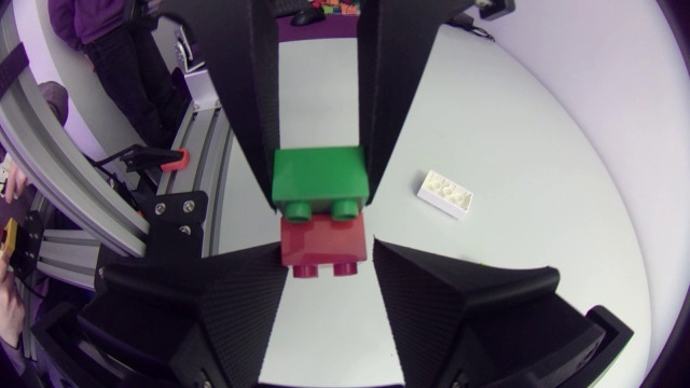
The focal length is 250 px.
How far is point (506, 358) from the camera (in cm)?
3.2
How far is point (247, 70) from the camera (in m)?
0.061
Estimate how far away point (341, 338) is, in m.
0.196
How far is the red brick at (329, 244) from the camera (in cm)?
9.1
